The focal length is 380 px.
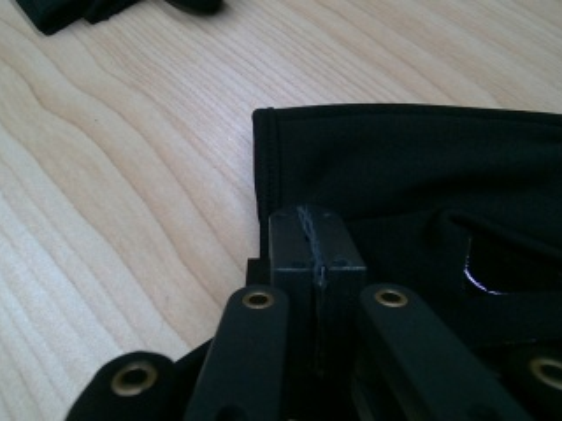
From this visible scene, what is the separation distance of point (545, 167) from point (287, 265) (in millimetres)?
84

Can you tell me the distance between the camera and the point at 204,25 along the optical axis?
0.541 feet

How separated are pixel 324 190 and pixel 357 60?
73 millimetres

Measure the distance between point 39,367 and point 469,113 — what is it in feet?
0.494

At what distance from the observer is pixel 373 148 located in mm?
118

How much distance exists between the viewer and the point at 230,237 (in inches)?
4.72

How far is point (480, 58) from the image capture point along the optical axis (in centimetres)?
15.7

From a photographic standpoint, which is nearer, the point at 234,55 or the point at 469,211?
the point at 469,211

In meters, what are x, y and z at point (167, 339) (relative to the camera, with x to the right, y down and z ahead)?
(-0.032, 0.036, 0.106)

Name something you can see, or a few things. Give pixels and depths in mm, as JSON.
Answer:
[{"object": "black cloth", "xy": [461, 165], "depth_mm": 110}]

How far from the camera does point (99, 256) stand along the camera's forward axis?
11.7cm

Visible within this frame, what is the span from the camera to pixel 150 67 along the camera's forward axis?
15.4 cm

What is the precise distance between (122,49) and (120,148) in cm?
5.1

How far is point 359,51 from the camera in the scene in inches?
6.23

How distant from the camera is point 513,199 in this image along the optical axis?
10.8 centimetres

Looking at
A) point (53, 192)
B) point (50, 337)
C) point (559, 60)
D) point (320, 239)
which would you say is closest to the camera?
point (320, 239)

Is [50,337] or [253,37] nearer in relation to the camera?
[50,337]

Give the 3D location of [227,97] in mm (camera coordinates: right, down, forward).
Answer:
(-21, -44, 146)
